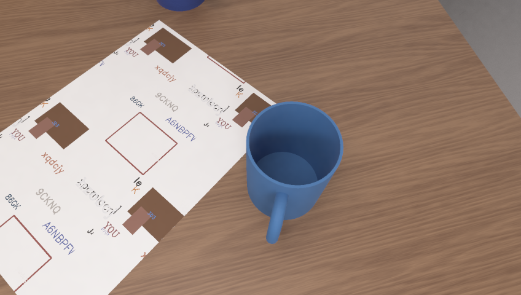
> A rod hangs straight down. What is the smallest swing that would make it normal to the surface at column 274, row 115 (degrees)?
90
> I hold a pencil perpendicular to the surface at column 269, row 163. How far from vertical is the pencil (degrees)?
0
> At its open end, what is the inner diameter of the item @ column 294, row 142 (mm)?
70
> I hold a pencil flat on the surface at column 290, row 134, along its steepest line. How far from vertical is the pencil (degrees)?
0
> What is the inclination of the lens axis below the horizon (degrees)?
63
